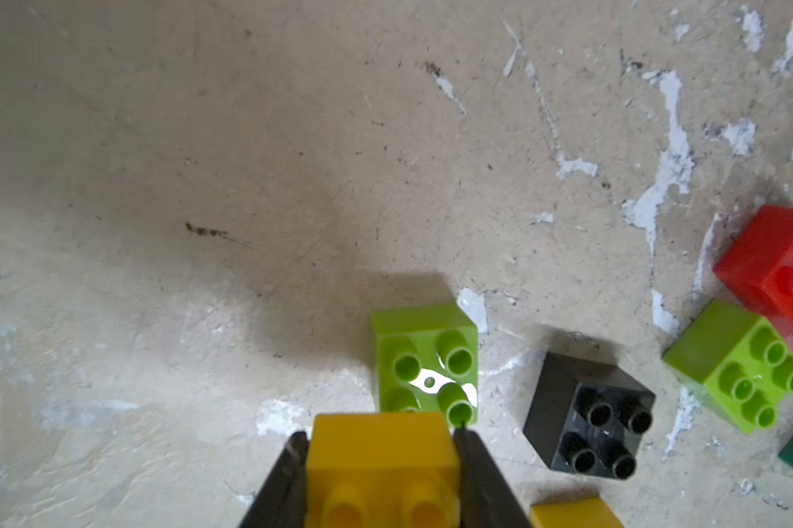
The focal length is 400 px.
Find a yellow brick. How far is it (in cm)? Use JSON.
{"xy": [382, 524], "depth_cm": 7.7}
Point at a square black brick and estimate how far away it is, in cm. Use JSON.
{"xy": [590, 411], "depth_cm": 13.0}
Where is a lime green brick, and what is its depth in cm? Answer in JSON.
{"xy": [731, 359], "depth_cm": 14.2}
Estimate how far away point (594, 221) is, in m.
0.146
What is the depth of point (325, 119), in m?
0.126
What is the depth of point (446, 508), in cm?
7.5
